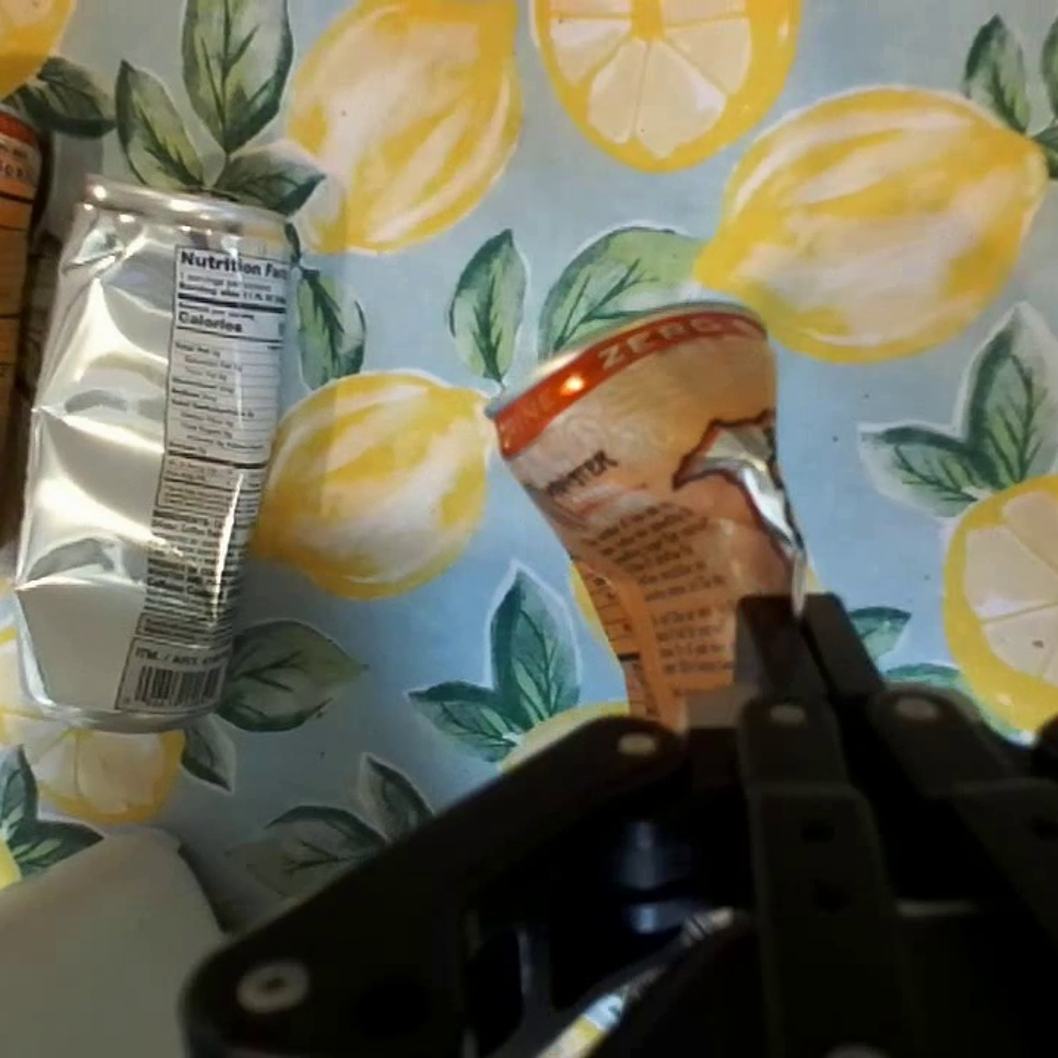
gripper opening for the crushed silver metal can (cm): 6.5
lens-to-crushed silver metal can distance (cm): 30.4
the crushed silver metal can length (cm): 15.3
